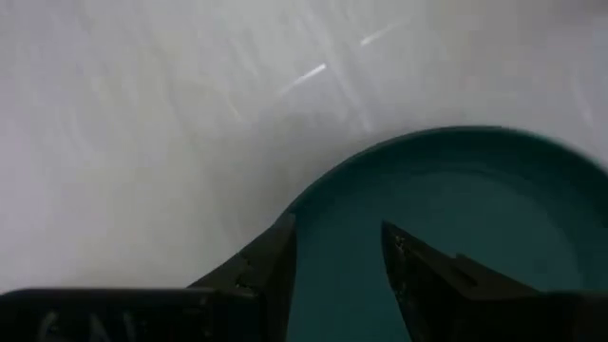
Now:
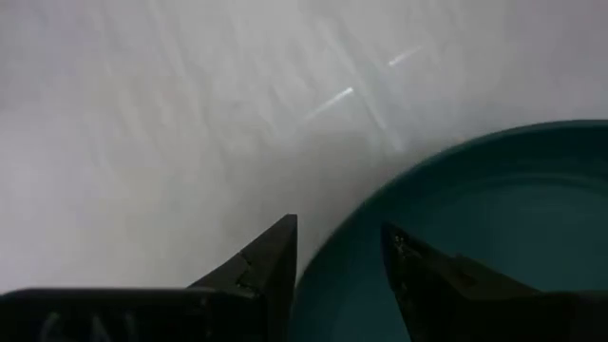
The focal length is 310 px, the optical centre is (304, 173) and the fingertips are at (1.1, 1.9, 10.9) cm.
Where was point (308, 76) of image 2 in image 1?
[280, 55]
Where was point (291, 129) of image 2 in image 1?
[261, 106]
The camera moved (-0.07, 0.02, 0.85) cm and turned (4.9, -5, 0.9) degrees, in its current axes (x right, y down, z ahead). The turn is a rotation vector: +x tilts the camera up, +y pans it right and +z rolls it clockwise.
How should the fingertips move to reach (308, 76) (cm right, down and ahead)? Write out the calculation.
Match in image 1: (280, 55)
Lens distortion: small
Without the rotation = (280, 55) rotated by (-4.9, 5, -0.9) degrees = (306, 85)
Disparity in y = 85 − 76 = 9 px, too small to triangulate
Depth ≈ 12.6 cm
Right of the camera = (x − centre x) × depth / focal length = (308 − 304) × 12.6 / 310 = 0.2 cm
Down from the camera = (y − centre y) × depth / focal length = (76 − 173) × 12.6 / 310 = -3.9 cm
Offset = (right, down, depth) − fingertips = (0.2, -3.9, 12.6) − (1.1, 1.9, 10.9) = (-0.9, -5.8, 1.7) cm
Between the fingers? no
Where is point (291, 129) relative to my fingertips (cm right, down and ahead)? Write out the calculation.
Match in image 1: (261, 106)
Lens distortion: small
Without the rotation = (261, 106) rotated by (-4.9, 5, -0.9) degrees = (288, 134)
Disparity in y = 134 − 129 = 5 px, too small to triangulate
Depth ≈ 12.8 cm
Right of the camera = (x − centre x) × depth / focal length = (291 − 304) × 12.8 / 310 = -0.5 cm
Down from the camera = (y − centre y) × depth / focal length = (129 − 173) × 12.8 / 310 = -1.8 cm
Offset = (right, down, depth) − fingertips = (-0.5, -1.8, 12.8) − (1.1, 1.9, 10.9) = (-1.6, -3.7, 1.9) cm
Between the fingers? no
